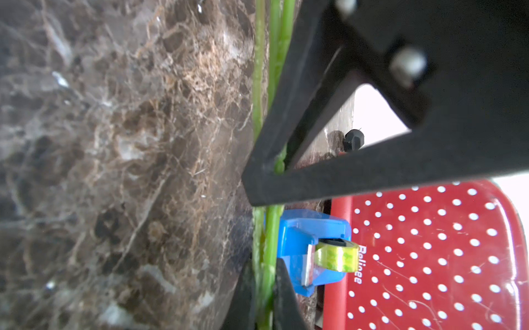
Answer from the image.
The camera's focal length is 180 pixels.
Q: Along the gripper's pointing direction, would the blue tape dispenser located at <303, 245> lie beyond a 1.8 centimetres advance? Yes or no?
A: Yes.
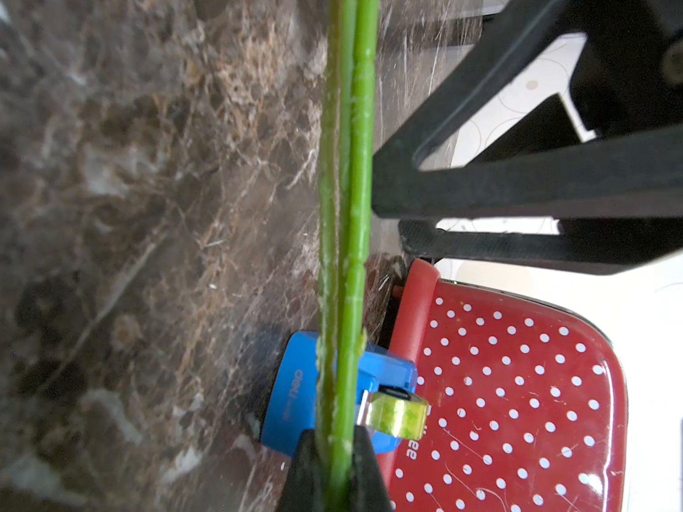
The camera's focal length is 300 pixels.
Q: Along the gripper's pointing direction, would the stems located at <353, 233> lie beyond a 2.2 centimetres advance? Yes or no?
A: No.
